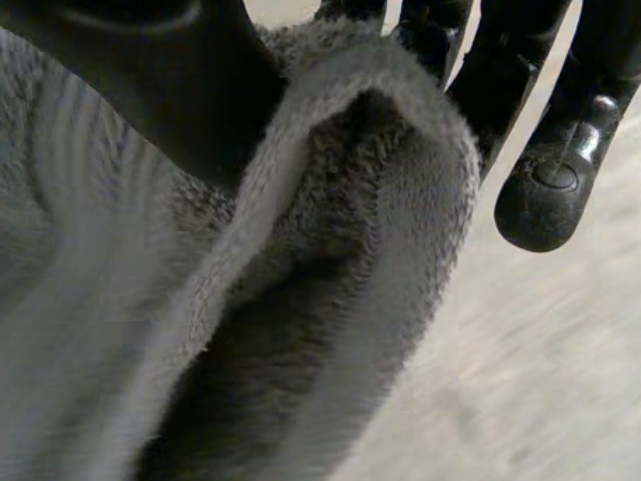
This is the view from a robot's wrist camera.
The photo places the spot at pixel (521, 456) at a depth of 518 mm.
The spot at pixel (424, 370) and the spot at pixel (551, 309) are 157 mm apart.
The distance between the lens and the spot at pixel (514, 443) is 523 mm.
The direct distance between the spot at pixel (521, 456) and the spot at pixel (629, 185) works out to 345 mm.
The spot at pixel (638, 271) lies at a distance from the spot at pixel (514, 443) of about 244 mm.
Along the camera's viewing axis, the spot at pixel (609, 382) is 543 mm out.
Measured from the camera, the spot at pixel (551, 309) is 576 mm away.
